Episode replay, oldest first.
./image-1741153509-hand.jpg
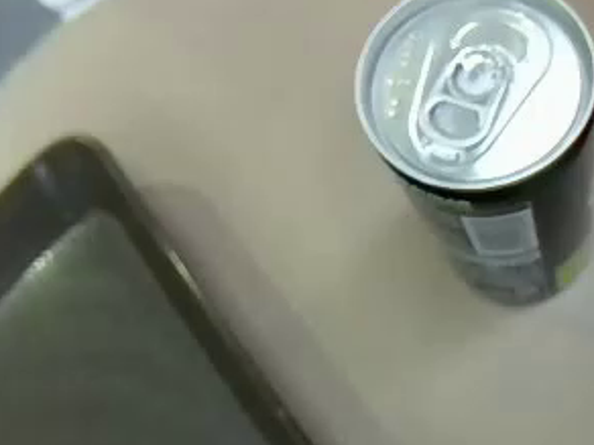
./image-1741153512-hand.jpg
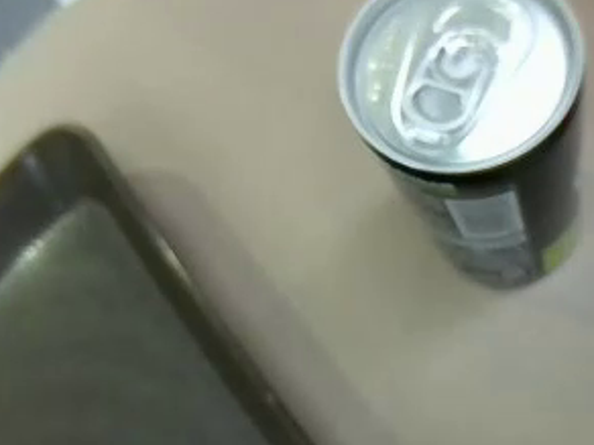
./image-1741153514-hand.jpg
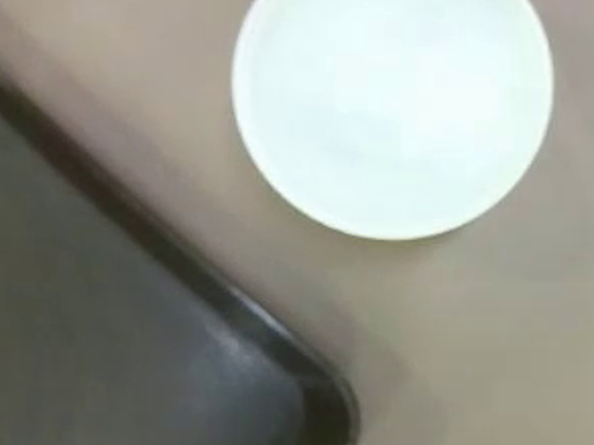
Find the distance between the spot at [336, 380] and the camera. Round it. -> 0.30 m
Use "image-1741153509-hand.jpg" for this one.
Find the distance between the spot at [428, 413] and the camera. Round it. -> 0.23 m
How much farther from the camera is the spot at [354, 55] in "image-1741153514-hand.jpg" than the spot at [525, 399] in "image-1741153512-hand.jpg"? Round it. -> 0.07 m
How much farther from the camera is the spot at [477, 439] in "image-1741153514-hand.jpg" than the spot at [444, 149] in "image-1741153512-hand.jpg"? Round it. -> 0.15 m
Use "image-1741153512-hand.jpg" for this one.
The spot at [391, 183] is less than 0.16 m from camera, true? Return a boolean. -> false
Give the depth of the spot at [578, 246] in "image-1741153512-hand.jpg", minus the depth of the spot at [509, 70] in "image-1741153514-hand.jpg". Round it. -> -0.05 m
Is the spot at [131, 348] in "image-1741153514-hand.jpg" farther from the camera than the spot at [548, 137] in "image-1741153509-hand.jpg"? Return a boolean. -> true
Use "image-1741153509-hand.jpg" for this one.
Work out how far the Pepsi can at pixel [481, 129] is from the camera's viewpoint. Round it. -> 0.16 m
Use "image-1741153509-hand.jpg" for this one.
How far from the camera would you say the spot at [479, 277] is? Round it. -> 0.22 m
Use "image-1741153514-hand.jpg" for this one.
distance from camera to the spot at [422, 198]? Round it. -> 0.29 m
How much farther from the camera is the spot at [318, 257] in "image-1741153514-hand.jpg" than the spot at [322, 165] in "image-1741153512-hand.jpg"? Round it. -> 0.04 m
